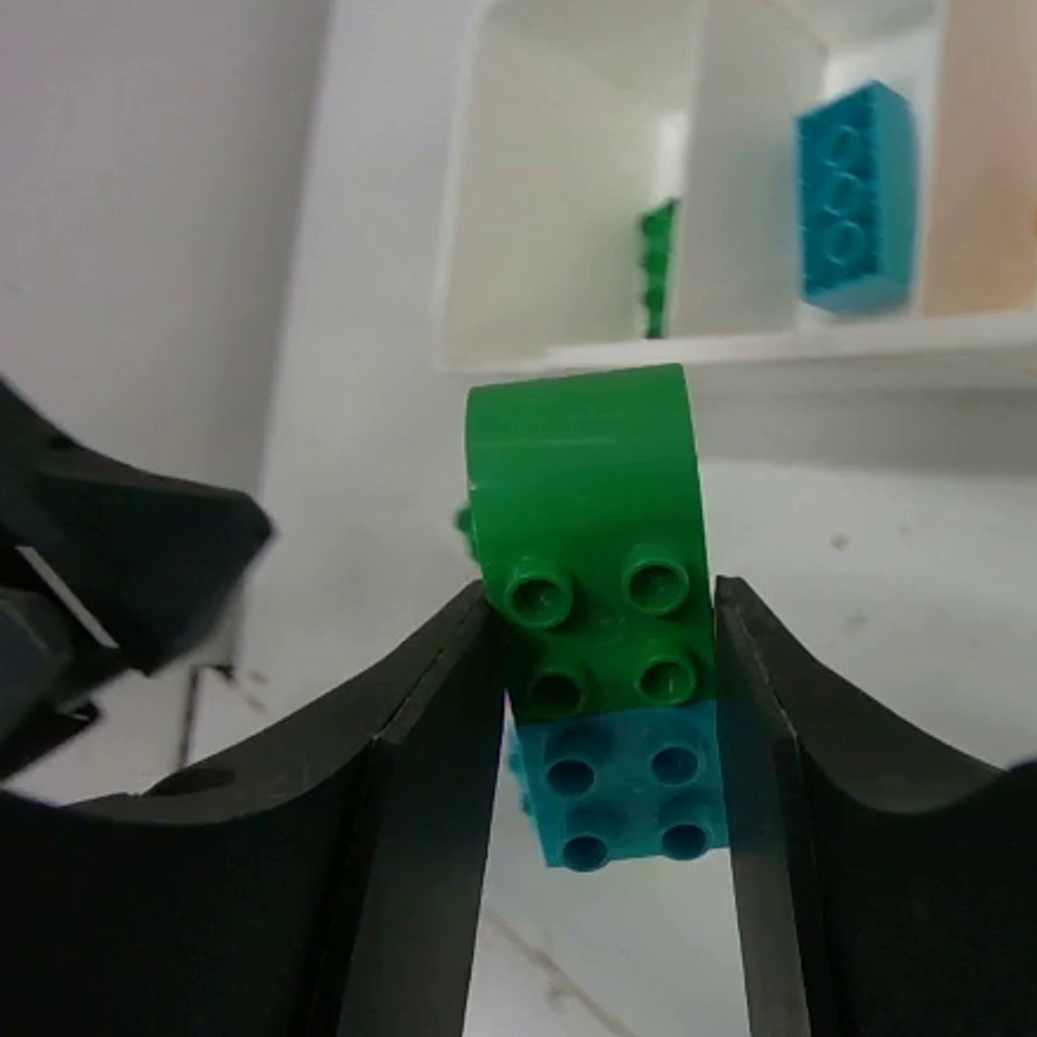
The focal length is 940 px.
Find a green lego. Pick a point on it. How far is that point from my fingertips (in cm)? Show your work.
Where the fingertips would meet: at (612, 599), depth ~ 14.9 cm
Green lego: at (585, 505), depth ~ 12.8 cm
Ahead = object depth - fingertip depth = 12.8 - 14.9 = -2.1 cm
Right of the fingertips ~ -0.3 cm
Down from the fingertips ~ -1.5 cm
Distance = sqrt(ahead**2 + right**2 + down**2) = sqrt((-2.1)**2 + (-0.3)**2 + (-1.5)**2) = 2.6 cm
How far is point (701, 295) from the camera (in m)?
0.293
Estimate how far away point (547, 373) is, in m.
0.289
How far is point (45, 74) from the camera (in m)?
0.638
